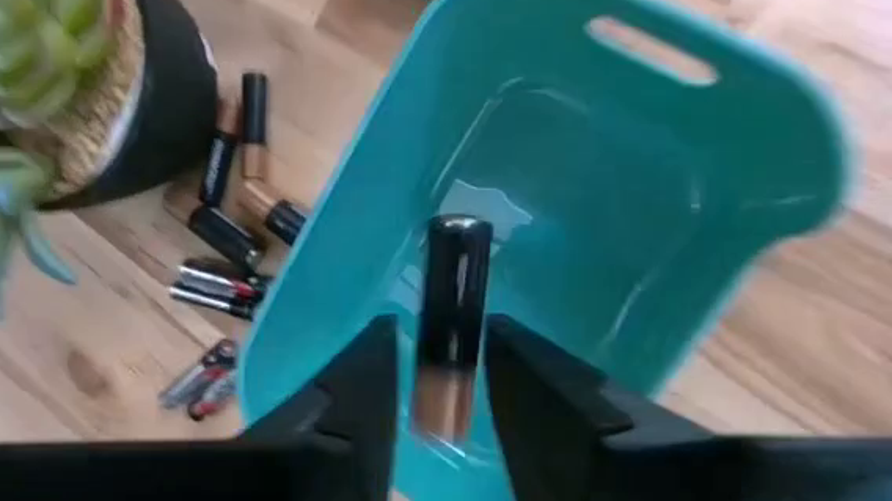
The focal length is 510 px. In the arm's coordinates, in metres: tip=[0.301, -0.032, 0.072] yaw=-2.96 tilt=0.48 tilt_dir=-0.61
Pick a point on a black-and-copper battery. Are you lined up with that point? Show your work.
Black-and-copper battery: at (454, 318)
Where the gripper would land: (446, 335)
Gap right in the image ~ 0.003 m
Gap up in the image ~ 0.005 m
Image right, in the arm's axes = (cos(yaw), sin(yaw)) = (cos(-2.96), sin(-2.96)) = (-0.984, -0.181)
Image up, in the arm's axes = (-sin(yaw), cos(yaw)) = (0.181, -0.984)
Move = gap right * image right + gap up * image up = 0.003 * (-0.984, -0.181) + 0.005 * (0.181, -0.984) = (-0.002, -0.005) m
Goal = tip + move = (0.301, -0.032) + (-0.002, -0.005) = (0.299, -0.037) m
Distance to move = sqrt((-0.002)**2 + (-0.005)**2) = 0.005 m
Lined up (within 0.02 m)? 0.005 < 0.02, so yes
